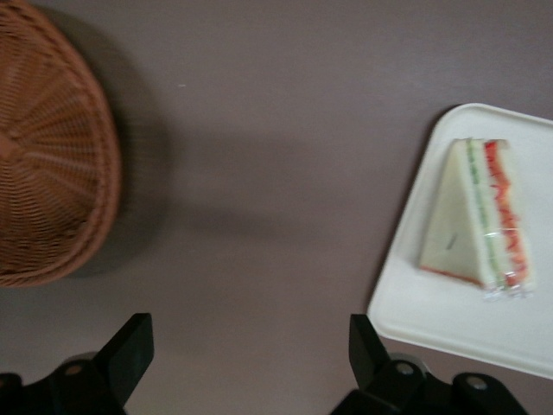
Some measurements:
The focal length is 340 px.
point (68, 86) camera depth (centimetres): 32.2
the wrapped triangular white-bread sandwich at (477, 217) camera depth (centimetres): 26.4
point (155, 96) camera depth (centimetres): 33.3
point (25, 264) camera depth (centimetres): 35.4
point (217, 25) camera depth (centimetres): 31.0
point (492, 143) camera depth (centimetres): 30.5
